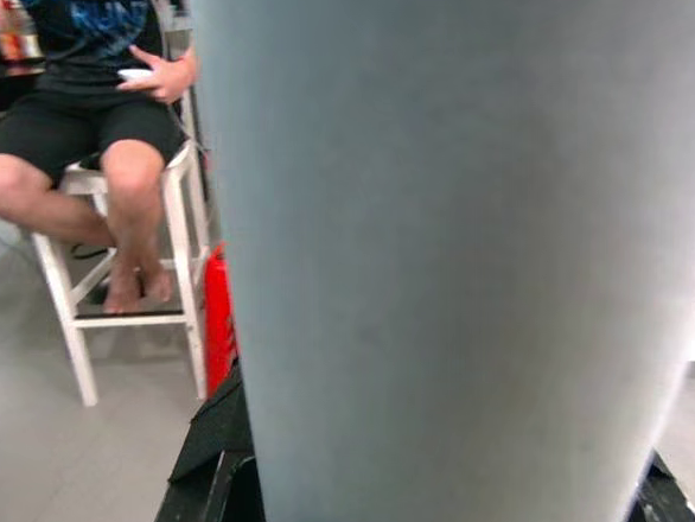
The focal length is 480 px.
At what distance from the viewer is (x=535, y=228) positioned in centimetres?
4.0

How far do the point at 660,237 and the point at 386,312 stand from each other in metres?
0.025

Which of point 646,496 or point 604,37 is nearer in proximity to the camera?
point 604,37

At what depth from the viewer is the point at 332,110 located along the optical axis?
0.133ft

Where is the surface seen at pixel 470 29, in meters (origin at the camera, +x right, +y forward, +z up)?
(0.009, 0.035, 0.017)

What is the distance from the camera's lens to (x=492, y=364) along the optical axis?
0.044 metres

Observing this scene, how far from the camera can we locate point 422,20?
3.6 centimetres

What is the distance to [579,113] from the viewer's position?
3.6cm

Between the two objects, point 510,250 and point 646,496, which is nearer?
point 510,250

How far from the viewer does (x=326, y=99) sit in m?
0.040

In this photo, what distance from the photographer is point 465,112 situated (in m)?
0.037

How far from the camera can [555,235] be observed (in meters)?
0.040

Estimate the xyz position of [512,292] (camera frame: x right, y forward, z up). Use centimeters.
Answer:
(1.4, 4.2, -0.3)

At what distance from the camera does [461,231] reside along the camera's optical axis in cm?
4.0

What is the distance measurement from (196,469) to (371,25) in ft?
0.190

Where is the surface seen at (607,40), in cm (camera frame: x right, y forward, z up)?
(1.9, 3.6, 1.6)

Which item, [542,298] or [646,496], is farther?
[646,496]
